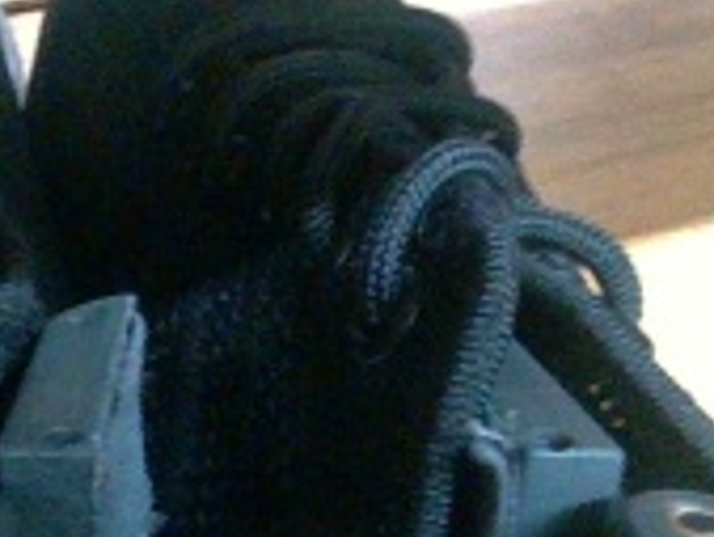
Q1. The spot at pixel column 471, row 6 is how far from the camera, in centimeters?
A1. approx. 30.6 centimeters

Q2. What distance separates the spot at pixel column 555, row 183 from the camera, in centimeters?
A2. approx. 26.6 centimeters

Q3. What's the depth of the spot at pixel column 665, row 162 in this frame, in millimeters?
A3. approx. 278 millimeters

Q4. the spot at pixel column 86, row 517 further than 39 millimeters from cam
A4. yes

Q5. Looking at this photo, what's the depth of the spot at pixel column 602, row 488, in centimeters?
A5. approx. 7.9 centimeters

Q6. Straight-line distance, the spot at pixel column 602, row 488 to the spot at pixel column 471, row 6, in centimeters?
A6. approx. 24.8 centimeters

